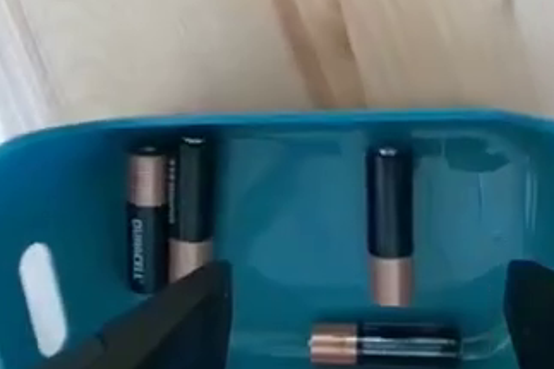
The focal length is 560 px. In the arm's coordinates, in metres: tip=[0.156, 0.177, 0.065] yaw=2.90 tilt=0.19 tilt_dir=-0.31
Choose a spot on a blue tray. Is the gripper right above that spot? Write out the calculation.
Blue tray: pixel (9, 225)
Going straight down, the gripper lands at: (399, 180)
Gap right in the picture ≈ -0.098 m
Gap up in the picture ≈ -0.003 m
Picture right, in the arm's axes = (cos(yaw), sin(yaw)) = (cos(2.90), sin(2.90)) = (-0.971, 0.239)
Picture up, in the arm's axes = (-sin(yaw), cos(yaw)) = (-0.239, -0.971)
Move = gap right × picture right + gap up × picture up = -0.098 × (-0.971, 0.239) + (-0.003) × (-0.239, -0.971) = (0.096, -0.021) m
Goal = tip + move = (0.156, 0.177) + (0.096, -0.021) = (0.252, 0.156) m
Distance to move = √(0.096² + (-0.021)²) = 0.098 m
Lined up (within 0.02 m)? 0.098 ≥ 0.02, so no
